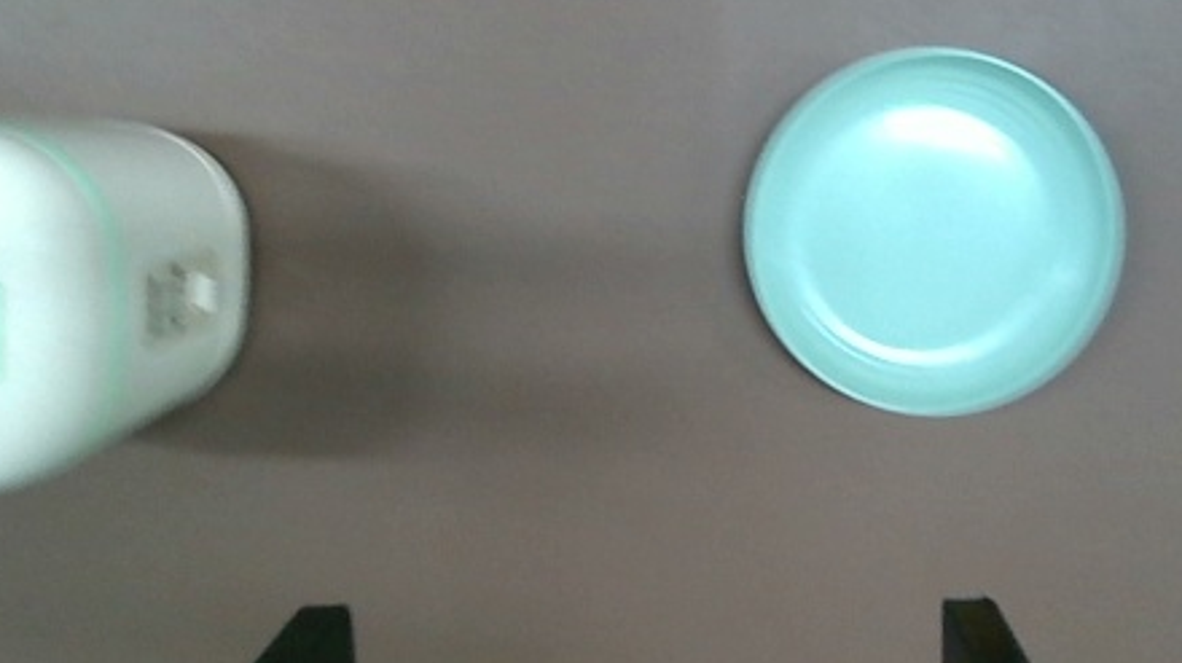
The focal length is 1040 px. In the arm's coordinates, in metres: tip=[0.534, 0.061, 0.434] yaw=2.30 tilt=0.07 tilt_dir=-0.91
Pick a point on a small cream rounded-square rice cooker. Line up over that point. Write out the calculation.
Small cream rounded-square rice cooker: at (28, 299)
Going straight down, the gripper lands at: (759, 244)
Offset right in the image ≈ -0.298 m
Offset up in the image ≈ 0.001 m
Image right, in the arm's axes = (cos(yaw), sin(yaw)) = (cos(2.30), sin(2.30)) = (-0.666, 0.746)
Image up, in the arm's axes = (-sin(yaw), cos(yaw)) = (-0.746, -0.666)
Move = offset right * image right + offset up * image up = -0.298 * (-0.666, 0.746) + 0.001 * (-0.746, -0.666) = (0.198, -0.223) m
Goal = tip + move = (0.534, 0.061) + (0.198, -0.223) = (0.732, -0.162) m
Length of the move = sqrt(0.198^2 + (-0.223)^2) = 0.298 m
Lined up before moving (within 0.02 m)? 0.298 >= 0.02, so no
